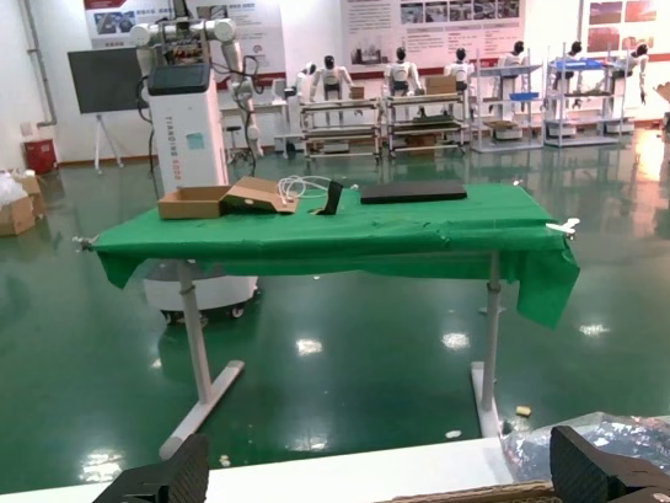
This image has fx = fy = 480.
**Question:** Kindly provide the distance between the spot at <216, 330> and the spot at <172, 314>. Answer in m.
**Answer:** 0.32 meters.

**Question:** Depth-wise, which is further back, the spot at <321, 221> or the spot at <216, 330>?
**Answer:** The spot at <216, 330>.

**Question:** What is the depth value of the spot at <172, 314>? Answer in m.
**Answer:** 2.49 meters.

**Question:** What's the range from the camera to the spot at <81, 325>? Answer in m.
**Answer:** 2.55 meters.

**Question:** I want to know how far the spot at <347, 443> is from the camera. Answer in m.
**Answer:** 1.53 meters.

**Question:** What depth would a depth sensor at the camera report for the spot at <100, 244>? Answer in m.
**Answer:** 1.27 meters.

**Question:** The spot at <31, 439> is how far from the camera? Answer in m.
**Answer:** 1.71 meters.

